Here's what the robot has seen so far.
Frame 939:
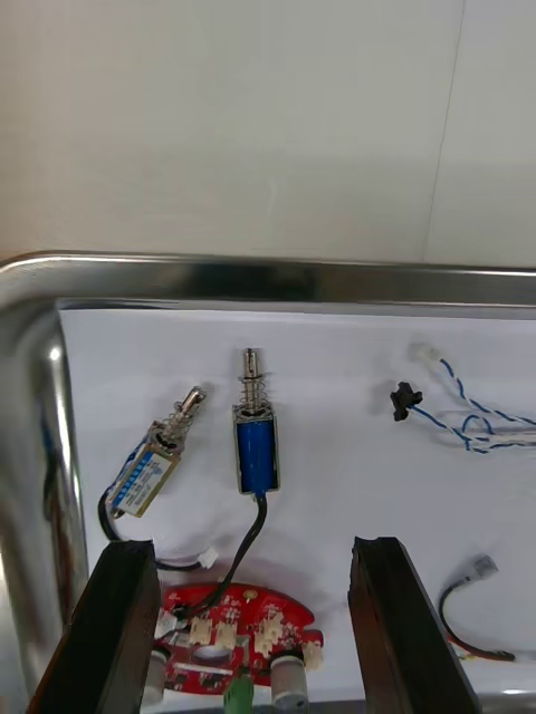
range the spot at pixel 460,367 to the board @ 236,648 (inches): 6.3
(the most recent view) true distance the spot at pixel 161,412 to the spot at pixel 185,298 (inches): 2.3
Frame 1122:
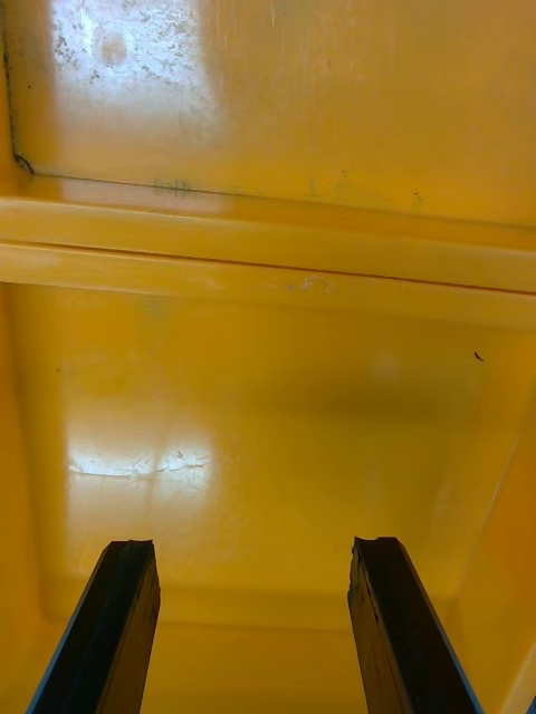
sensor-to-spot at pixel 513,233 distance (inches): 8.6
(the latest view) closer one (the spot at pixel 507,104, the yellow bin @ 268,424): spot at pixel 507,104
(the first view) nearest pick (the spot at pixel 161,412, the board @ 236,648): spot at pixel 161,412
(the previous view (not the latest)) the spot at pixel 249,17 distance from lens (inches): 5.1
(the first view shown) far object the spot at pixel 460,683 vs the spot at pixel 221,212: spot at pixel 221,212
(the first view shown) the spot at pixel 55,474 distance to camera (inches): 6.3
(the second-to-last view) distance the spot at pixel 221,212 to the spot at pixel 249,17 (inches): 2.2
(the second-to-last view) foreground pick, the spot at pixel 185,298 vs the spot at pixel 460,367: spot at pixel 185,298
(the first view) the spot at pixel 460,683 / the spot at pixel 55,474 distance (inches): 5.6
